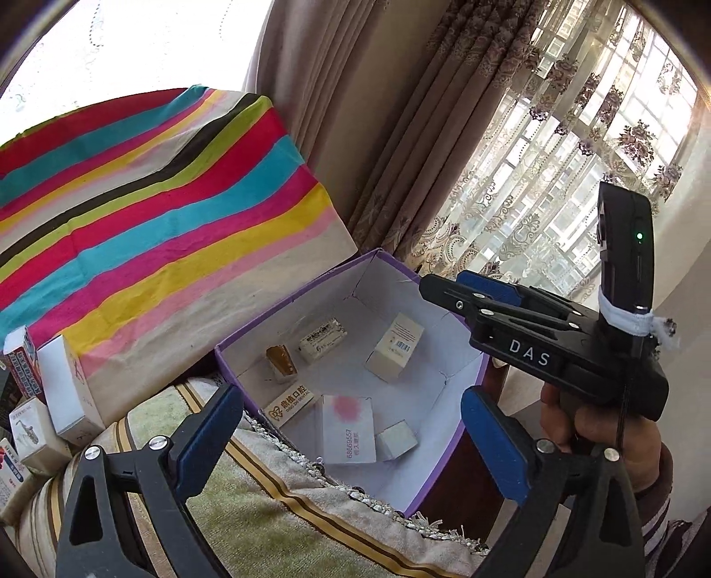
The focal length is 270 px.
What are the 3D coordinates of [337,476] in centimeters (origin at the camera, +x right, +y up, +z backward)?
(-1.6, -21.0, -29.5)

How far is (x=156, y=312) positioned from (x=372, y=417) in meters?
0.28

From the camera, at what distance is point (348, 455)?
0.29 meters

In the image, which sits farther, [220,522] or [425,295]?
[425,295]

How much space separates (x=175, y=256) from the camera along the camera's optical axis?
282 mm

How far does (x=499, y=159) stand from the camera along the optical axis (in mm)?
797

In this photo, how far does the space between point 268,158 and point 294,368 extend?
34.4 centimetres

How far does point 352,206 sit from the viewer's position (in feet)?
3.84

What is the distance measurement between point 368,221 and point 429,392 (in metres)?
0.82

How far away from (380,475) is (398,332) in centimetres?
21.3

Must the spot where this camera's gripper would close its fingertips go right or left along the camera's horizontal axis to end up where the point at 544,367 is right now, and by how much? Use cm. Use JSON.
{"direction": "right", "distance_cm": 8.7}

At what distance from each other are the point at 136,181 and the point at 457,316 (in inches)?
24.00

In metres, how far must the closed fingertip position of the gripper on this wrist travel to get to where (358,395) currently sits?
0.26

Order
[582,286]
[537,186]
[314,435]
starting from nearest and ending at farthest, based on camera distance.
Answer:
[314,435] < [537,186] < [582,286]

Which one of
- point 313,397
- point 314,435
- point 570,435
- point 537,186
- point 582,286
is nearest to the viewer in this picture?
point 570,435

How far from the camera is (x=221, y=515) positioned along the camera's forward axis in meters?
0.10

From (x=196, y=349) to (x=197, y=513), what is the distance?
0.16 m

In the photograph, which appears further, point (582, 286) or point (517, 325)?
point (582, 286)

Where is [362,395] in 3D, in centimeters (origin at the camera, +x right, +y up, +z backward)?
(1.7, -12.5, -37.9)

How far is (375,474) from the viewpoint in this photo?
1.020 ft

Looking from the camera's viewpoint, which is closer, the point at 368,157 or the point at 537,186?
the point at 537,186

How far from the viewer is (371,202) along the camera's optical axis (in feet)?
3.39

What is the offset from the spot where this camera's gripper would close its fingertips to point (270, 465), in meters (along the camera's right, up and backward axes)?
(-0.049, -0.063, -0.015)

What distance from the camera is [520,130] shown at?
68.0 cm

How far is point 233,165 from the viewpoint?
402 mm

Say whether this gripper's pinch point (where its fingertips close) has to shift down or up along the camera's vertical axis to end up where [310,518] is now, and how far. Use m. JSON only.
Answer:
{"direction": "down", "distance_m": 0.078}

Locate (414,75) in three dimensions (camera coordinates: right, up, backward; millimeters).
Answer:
(223, 804, -678)
